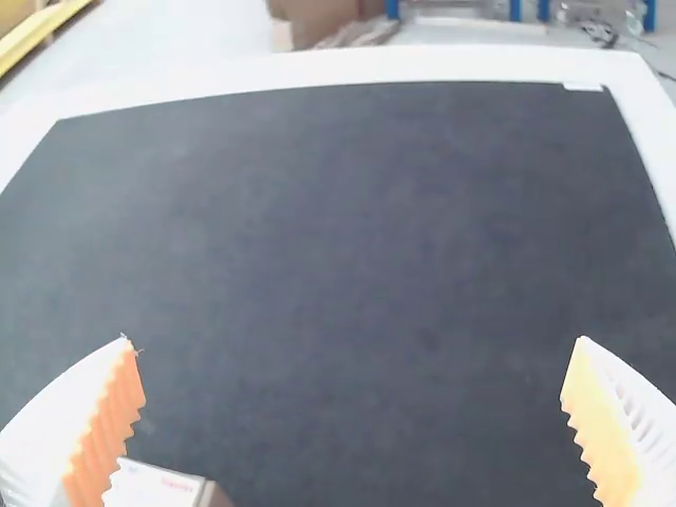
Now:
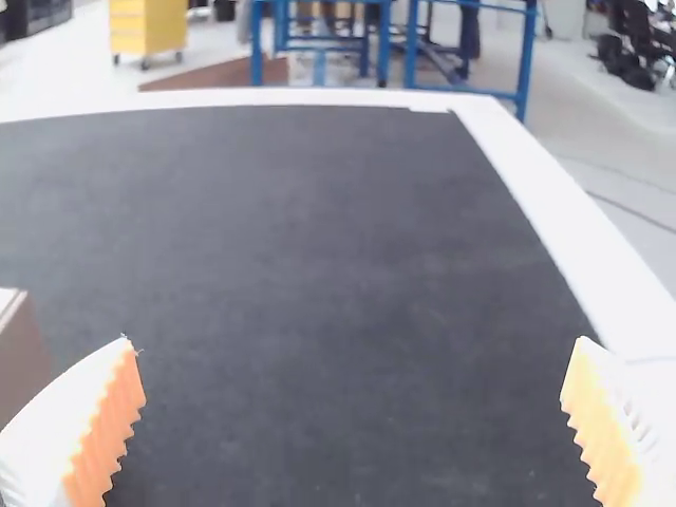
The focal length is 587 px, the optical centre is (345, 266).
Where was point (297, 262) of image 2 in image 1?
[465, 346]
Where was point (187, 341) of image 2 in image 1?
[364, 456]
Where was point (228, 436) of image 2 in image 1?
out of view
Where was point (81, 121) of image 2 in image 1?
[213, 108]
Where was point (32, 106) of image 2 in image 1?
[152, 79]
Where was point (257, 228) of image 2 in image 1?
[424, 294]
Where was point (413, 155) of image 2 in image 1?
[573, 168]
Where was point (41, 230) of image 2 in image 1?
[193, 293]
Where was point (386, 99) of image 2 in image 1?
[537, 70]
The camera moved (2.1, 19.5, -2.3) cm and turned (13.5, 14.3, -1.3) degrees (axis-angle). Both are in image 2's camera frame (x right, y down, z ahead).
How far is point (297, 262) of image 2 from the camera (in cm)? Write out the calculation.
Same point in image 1: (465, 346)
Lens distortion: small
Corrected for the turn = (465, 346) rotated by (-13.5, -14.3, 1.3) degrees = (315, 493)
Disparity in y = 493 - 262 = 231 px
Pixels from centre = 493 - 266 = 227 px
Depth = (focal length · move down - pixels from centre · move ahead) / disparity = (587 · 19.5 - 227 · (-2.3)) / 231 = (11446.5 - (-522.1)) / 231 = 11968.6 / 231 = 51.8 cm
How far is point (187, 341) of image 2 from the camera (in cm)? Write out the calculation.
Same point in image 1: (364, 456)
Lens distortion: too large to triangulate
Estimated depth ≈ 41.1 cm
